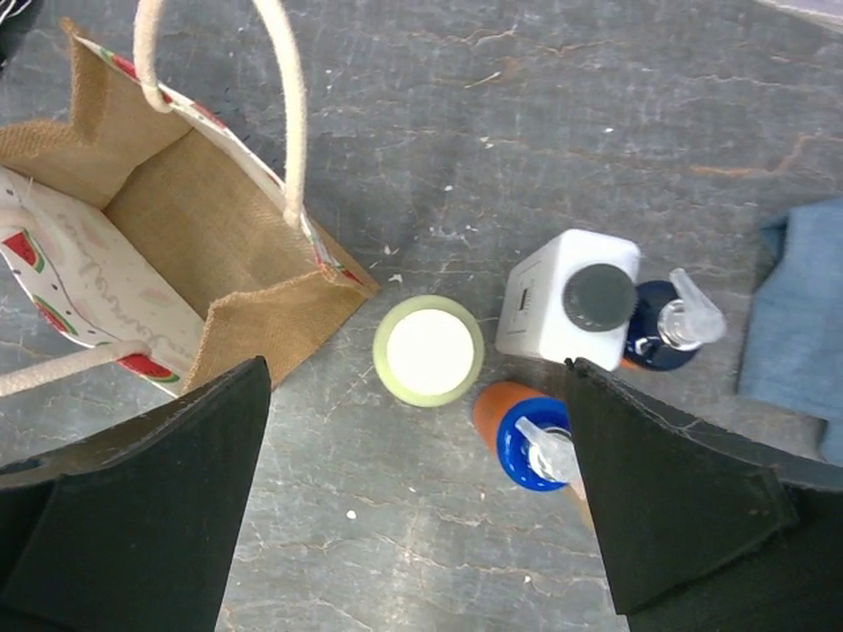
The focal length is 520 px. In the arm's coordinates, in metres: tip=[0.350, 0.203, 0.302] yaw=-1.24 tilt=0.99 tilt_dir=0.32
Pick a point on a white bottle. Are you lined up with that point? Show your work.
White bottle: at (569, 299)
Spot straight below the gripper: (413, 372)
Offset right in the image ≈ 0.082 m
Offset up in the image ≈ 0.038 m
Image right, in the arm's axes = (cos(yaw), sin(yaw)) = (cos(-1.24), sin(-1.24)) = (0.325, -0.946)
Image up, in the arm's axes = (-sin(yaw), cos(yaw)) = (0.946, 0.325)
Move = offset right · image right + offset up · image up = 0.082 · (0.325, -0.946) + 0.038 · (0.946, 0.325) = (0.063, -0.065) m
Target = tip + move = (0.350, 0.203) + (0.063, -0.065) = (0.413, 0.138) m
Length of the move = √(0.063² + (-0.065)²) = 0.091 m
Lined up (within 0.02 m)? 0.091 ≥ 0.02, so no
